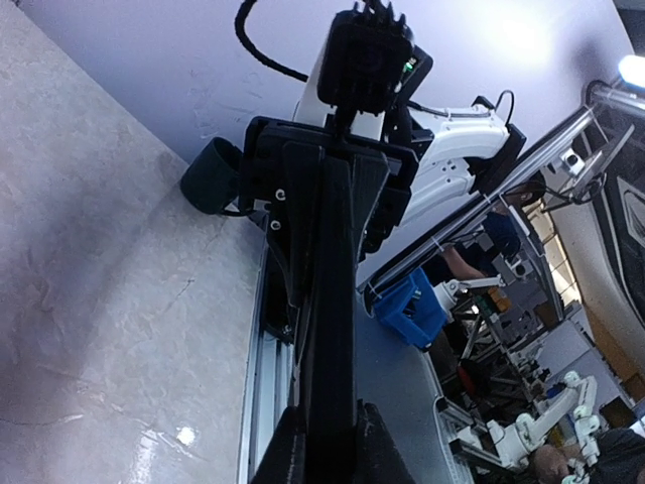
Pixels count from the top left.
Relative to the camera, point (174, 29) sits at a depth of 509 millimeters.
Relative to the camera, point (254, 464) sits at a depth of 280 millimeters.
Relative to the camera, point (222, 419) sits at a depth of 291 millimeters.
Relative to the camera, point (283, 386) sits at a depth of 390 millimeters.
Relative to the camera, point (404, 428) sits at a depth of 535 millimeters.
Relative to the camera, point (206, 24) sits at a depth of 512 millimeters.
